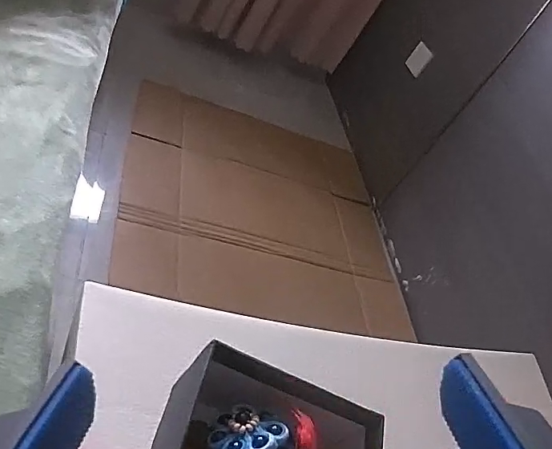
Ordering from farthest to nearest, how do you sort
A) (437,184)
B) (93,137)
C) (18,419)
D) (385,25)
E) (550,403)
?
(385,25), (437,184), (93,137), (550,403), (18,419)

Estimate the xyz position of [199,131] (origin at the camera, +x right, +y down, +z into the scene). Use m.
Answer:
(-0.199, -0.242, 1.255)

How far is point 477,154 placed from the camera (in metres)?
1.080

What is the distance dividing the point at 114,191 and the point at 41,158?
0.653 m

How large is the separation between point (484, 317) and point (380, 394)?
0.714 metres

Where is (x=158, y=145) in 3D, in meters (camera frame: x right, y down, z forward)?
(-0.280, -0.188, 1.140)

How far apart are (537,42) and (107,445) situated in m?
1.138

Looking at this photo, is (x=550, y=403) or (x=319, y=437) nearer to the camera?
(x=319, y=437)

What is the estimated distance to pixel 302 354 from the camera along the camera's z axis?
33.6cm

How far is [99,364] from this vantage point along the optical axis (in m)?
0.255

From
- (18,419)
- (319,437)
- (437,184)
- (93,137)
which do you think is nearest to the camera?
(18,419)

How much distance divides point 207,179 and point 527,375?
85.7 cm

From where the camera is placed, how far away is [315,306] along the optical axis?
103.5 centimetres

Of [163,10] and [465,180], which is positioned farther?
[163,10]

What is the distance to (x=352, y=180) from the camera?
145.4cm

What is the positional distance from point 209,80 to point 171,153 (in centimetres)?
40.9

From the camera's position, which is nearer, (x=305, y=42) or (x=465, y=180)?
(x=465, y=180)

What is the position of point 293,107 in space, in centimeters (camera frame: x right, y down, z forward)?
(5.8, -38.1, 158.1)

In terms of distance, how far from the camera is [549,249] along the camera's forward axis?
0.852 m

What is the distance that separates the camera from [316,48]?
1.673 m

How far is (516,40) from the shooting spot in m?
1.021

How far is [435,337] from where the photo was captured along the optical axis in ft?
3.495

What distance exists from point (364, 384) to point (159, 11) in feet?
5.128
